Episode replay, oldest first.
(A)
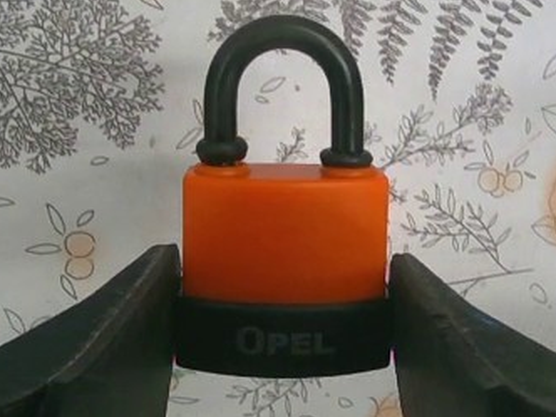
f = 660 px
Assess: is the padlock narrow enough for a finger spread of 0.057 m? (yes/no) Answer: yes
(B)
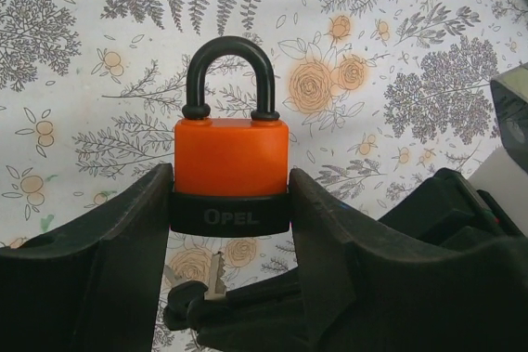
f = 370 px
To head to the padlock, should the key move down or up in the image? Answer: up
